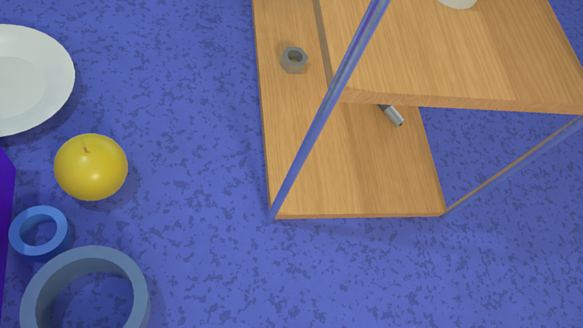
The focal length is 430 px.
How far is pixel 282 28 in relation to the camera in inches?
24.11

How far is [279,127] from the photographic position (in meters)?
0.533

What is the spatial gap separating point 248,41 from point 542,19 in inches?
14.28

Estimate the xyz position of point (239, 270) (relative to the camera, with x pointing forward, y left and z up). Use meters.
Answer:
(0.453, 0.054, -0.111)

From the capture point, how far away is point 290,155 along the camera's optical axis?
1.699 ft

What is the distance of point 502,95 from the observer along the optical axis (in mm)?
318

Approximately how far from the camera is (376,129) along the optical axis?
1.858 feet

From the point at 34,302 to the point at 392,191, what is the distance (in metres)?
0.382

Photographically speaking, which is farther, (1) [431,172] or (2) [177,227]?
(1) [431,172]

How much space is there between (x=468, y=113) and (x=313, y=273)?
13.64 inches

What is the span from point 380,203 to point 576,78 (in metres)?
0.237

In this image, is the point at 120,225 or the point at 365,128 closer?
the point at 120,225

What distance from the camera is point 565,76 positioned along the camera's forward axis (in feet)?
1.130

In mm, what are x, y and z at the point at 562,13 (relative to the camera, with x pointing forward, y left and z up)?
(815, -509, 283)

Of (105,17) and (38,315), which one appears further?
(105,17)

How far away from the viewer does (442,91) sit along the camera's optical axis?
30.5cm

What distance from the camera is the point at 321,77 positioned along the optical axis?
0.587m
